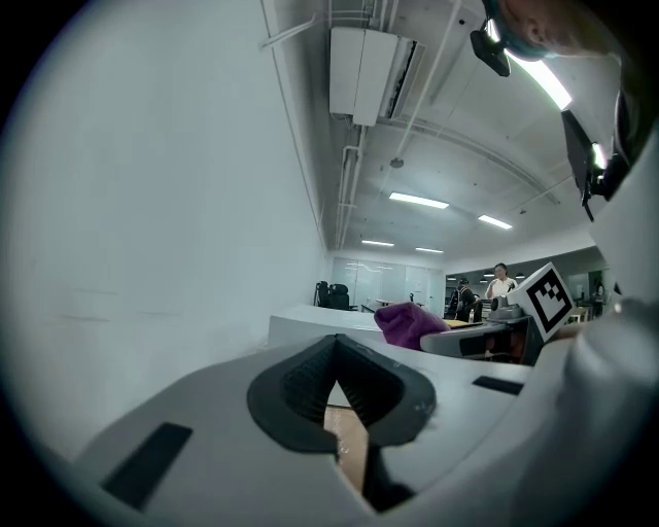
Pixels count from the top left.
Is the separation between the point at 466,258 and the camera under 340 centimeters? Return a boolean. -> false
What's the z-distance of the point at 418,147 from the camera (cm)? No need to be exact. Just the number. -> 221
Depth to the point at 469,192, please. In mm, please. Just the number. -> 2828
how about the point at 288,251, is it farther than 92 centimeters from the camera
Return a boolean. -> true
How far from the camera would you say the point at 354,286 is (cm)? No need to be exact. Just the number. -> 508
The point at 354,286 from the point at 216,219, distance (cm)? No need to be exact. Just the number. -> 486
